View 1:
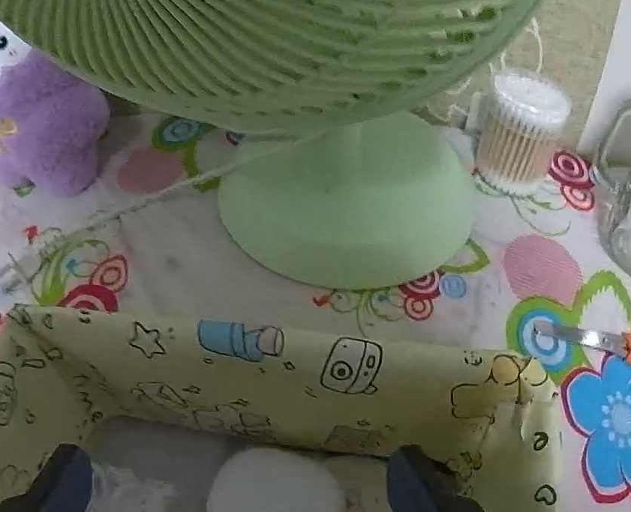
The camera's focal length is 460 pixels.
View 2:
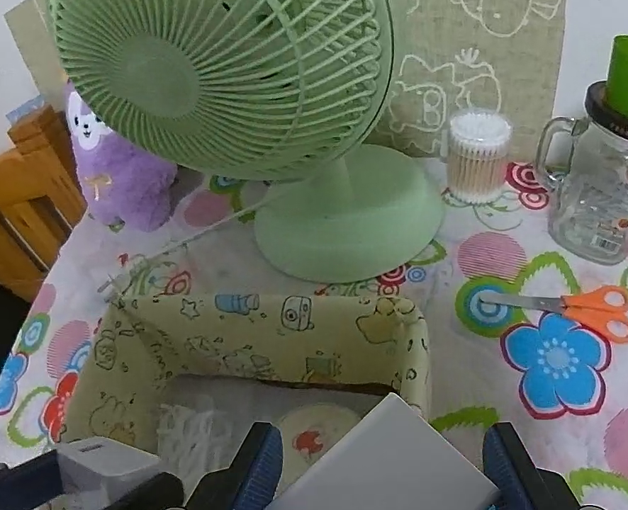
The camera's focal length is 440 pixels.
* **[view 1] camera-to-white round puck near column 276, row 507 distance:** 15.6 centimeters
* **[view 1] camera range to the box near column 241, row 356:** 13.8 centimeters
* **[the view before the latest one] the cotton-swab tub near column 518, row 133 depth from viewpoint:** 27.7 centimeters
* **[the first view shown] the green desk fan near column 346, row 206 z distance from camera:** 27.8 centimeters
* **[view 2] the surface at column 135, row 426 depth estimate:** 25.9 centimeters
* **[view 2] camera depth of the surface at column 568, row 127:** 28.8 centimeters
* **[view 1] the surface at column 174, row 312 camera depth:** 26.1 centimeters
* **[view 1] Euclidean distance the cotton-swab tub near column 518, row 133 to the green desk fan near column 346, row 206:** 12.8 centimeters
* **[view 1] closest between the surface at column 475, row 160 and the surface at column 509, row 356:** The surface at column 509, row 356
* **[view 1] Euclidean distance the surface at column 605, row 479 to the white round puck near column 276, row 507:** 17.6 centimeters
